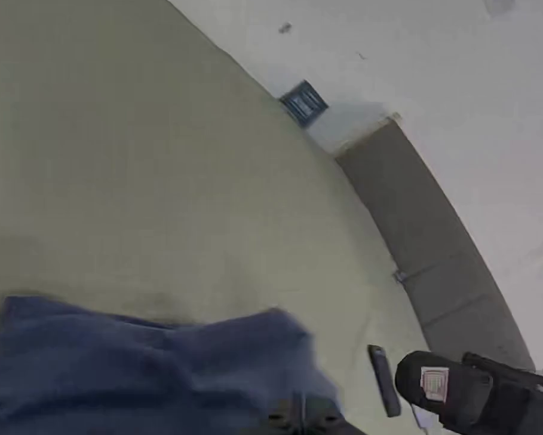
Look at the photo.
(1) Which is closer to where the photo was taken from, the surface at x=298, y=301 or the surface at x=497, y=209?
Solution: The surface at x=298, y=301
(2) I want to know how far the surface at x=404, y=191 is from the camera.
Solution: Roughly 115.2cm
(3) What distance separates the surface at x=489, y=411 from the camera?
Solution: Roughly 14.5cm
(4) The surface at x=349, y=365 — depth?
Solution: Roughly 49.0cm
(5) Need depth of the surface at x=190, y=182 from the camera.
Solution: Roughly 40.3cm
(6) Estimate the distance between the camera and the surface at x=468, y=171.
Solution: Roughly 187.6cm
